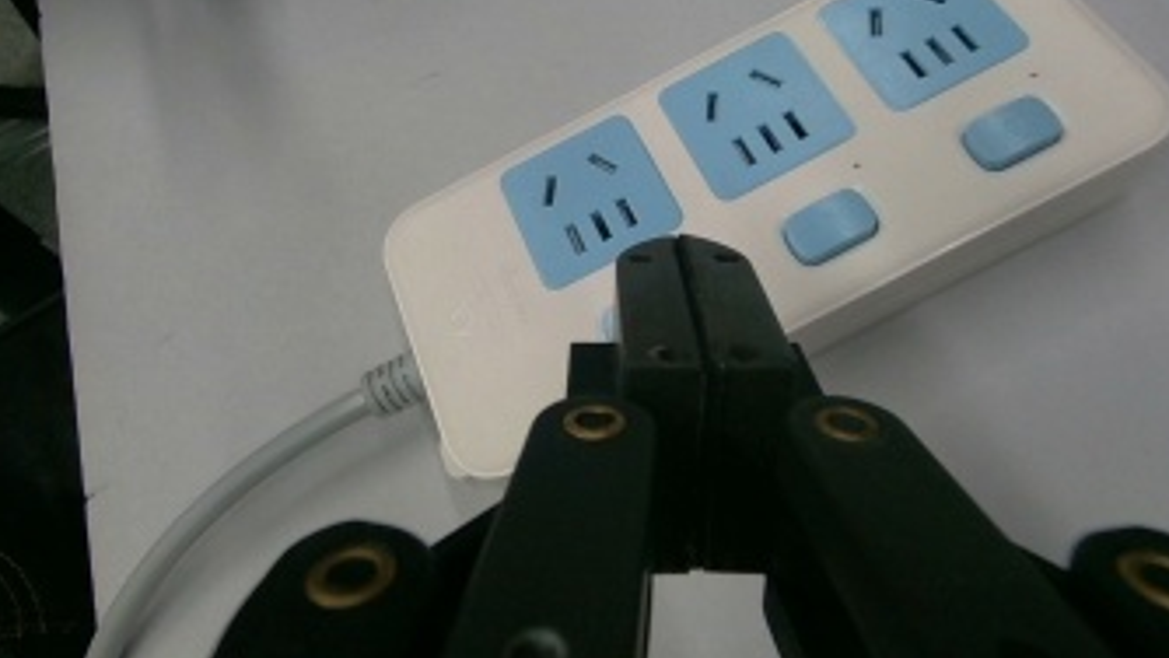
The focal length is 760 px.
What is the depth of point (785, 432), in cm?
6.9
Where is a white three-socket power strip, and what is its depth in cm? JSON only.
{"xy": [768, 173], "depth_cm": 16.4}
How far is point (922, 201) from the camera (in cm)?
15.4
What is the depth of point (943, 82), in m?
0.16
